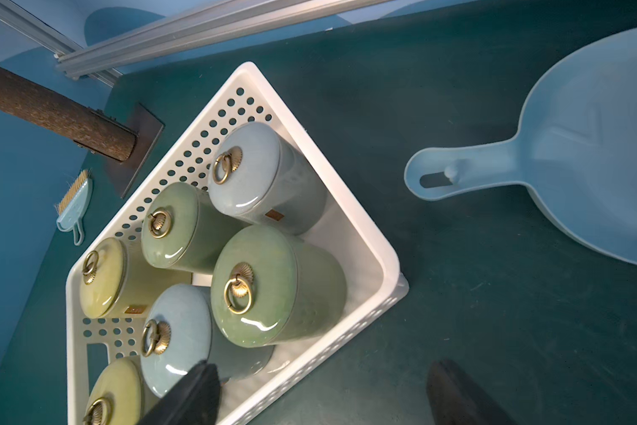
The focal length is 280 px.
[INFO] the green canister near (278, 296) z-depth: 18.4 centimetres
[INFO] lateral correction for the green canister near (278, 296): left
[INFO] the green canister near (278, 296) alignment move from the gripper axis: 3.0 centimetres to the left, 3.4 centimetres down
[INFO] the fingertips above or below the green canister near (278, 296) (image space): below
